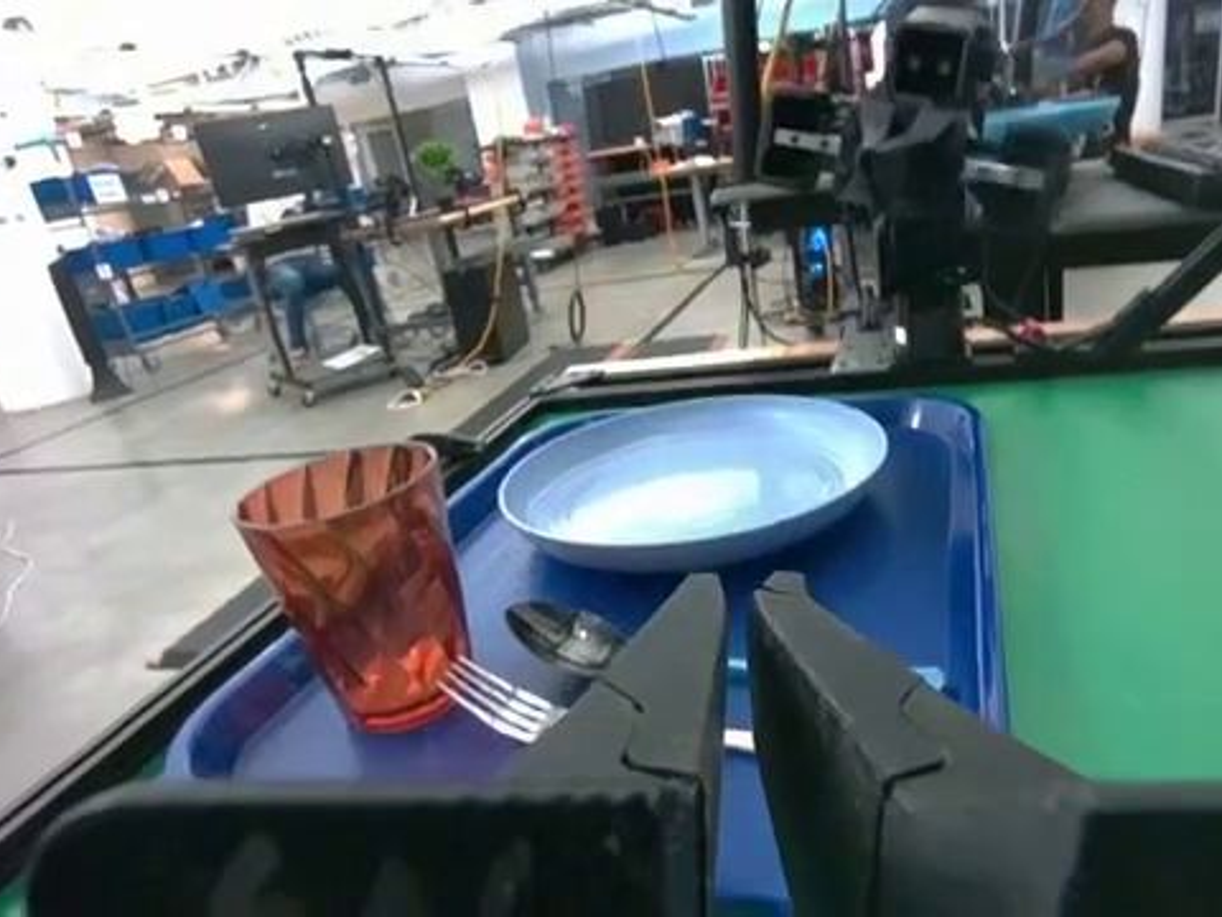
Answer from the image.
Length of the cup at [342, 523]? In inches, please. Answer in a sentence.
The overall length of the cup at [342, 523] works out to 5.2 inches.
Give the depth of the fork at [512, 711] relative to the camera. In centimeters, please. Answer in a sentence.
The distance from the camera to the fork at [512, 711] is 37.6 centimeters.
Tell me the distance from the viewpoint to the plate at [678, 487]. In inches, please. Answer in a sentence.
The camera is separated from the plate at [678, 487] by 22.7 inches.
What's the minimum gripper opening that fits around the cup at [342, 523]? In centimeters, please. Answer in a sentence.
From the image, the width of the cup at [342, 523] is estimated at 7.6 centimeters.
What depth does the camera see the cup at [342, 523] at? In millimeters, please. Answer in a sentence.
The cup at [342, 523] appears at a camera distance of 336 millimeters.
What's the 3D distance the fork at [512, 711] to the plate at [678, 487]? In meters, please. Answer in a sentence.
Measured in 3D, the distance from the fork at [512, 711] to the plate at [678, 487] is 0.236 meters.
